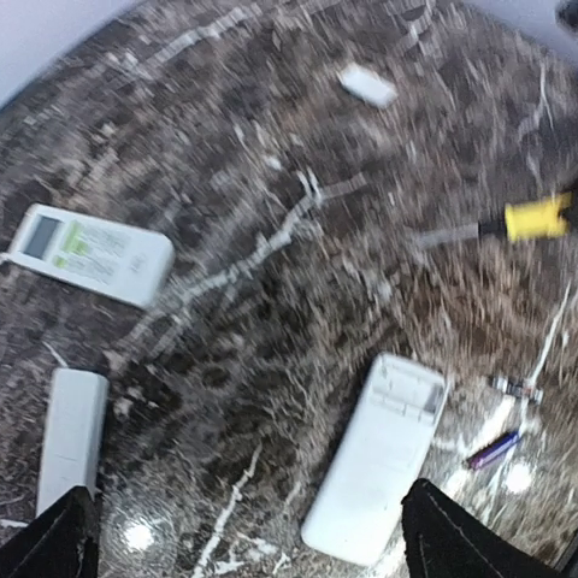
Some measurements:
Input: To set a cup down right next to the purple-blue battery at x=490, y=452, which side of the image should it go on, left or right?
Output: Right
Input: Putting the remote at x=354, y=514 and the purple-blue battery at x=490, y=452 in a lunchbox without changing their sideways order in the image, on which side does the remote end up: left or right?
Output: Left
